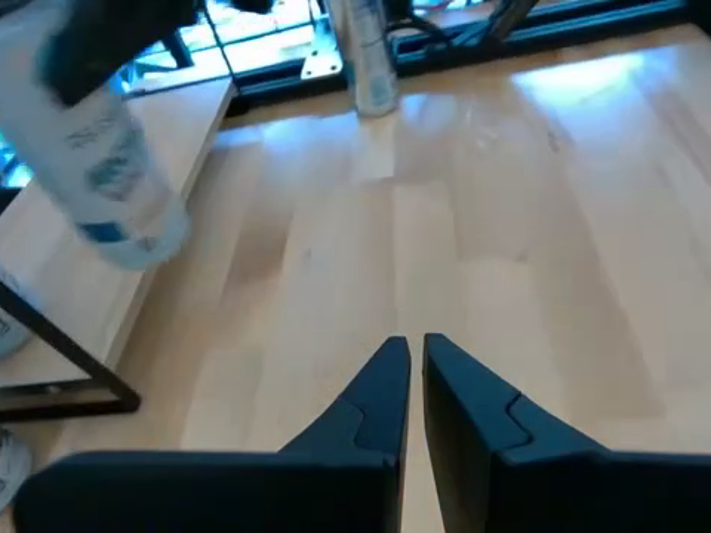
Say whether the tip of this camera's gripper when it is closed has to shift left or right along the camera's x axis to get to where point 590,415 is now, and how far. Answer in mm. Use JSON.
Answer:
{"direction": "right", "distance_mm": 114}

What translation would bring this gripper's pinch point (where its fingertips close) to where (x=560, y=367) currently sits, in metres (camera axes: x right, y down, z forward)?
(0.107, 0.039, 0.166)

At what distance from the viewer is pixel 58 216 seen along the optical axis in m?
0.437

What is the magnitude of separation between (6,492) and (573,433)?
0.351 meters

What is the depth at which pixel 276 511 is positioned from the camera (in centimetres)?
3.6

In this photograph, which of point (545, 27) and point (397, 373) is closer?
point (397, 373)

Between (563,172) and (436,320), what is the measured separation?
0.578ft

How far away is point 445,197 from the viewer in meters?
0.399

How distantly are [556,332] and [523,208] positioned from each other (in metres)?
0.117

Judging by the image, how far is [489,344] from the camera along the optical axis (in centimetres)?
29.6

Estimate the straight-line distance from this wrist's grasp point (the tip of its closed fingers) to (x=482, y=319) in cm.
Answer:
21.3

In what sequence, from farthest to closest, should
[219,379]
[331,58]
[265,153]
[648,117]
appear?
[331,58], [265,153], [648,117], [219,379]

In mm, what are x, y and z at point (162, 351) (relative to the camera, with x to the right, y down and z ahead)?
(-142, 63, 353)

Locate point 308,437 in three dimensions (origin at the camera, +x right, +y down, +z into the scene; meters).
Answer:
(-0.006, 0.022, 0.062)

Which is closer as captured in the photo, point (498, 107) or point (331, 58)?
point (498, 107)

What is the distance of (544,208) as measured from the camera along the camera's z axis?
14.38 inches

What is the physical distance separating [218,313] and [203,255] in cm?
7.4

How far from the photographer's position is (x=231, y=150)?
0.533 metres

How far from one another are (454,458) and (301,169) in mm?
428

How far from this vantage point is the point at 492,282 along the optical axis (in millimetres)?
328

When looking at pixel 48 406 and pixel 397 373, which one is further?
pixel 48 406

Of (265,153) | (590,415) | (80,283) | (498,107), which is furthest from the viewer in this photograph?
(265,153)

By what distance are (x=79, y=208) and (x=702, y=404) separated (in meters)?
0.344

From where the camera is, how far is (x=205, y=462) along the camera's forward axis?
3.5 cm

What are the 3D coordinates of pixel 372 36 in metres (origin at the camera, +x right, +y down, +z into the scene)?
(0.017, -0.224, 0.467)

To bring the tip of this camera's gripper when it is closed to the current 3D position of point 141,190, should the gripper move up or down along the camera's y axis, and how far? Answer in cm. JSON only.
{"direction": "up", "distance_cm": 6.2}

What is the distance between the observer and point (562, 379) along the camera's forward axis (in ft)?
0.885
